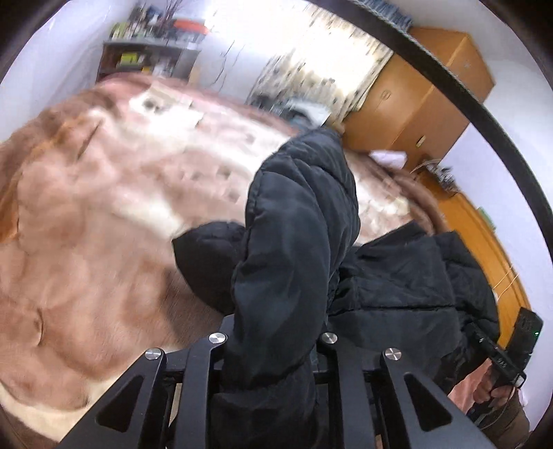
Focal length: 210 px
Q1. distance from camera to the wooden wardrobe located at (415, 90)?
A1. Roughly 0.900 m.

Q2. The spot at (173, 364) and the spot at (439, 199): which is further from the camera?
A2. It's the spot at (439, 199).

